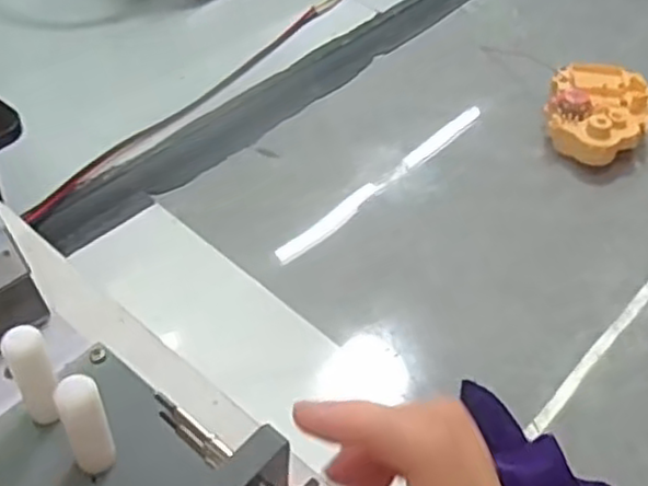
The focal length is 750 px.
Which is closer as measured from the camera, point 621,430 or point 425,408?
point 425,408

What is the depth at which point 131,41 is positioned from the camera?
0.627 meters

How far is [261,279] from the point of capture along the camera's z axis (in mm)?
462

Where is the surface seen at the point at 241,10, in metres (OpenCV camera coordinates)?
(-0.072, -0.203, 0.645)

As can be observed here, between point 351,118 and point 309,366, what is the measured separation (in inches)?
8.83

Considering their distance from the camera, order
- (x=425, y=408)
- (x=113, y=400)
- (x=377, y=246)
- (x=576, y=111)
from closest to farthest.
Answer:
(x=425, y=408) → (x=113, y=400) → (x=377, y=246) → (x=576, y=111)

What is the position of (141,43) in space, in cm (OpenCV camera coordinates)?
(-15.3, -16.9, 62.4)

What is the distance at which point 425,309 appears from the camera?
45.0 centimetres

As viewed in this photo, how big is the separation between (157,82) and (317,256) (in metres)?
0.225

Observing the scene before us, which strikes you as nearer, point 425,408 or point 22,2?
point 425,408

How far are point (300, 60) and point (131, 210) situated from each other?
8.18 inches

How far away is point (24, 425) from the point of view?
306mm

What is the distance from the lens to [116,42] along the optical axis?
62.7cm

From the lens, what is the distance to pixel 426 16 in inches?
26.30

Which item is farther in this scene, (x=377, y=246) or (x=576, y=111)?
(x=576, y=111)

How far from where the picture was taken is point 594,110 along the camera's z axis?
1.757 ft

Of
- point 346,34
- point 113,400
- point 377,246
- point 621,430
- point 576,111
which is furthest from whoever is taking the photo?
point 346,34

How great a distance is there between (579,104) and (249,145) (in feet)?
0.795

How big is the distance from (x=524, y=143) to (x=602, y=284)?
13.5cm

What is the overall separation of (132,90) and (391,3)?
25.2 cm

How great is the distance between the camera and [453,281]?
464mm

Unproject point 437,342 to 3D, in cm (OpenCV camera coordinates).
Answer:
(6.6, 5.7, 43.5)

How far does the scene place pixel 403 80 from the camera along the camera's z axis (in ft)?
1.990
